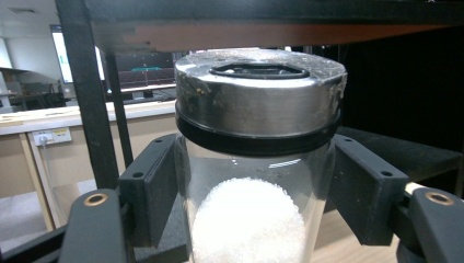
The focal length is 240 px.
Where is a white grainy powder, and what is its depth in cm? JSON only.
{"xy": [248, 227], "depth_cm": 7.9}
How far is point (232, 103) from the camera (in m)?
0.065
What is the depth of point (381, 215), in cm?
7.4
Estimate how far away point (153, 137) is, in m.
1.437
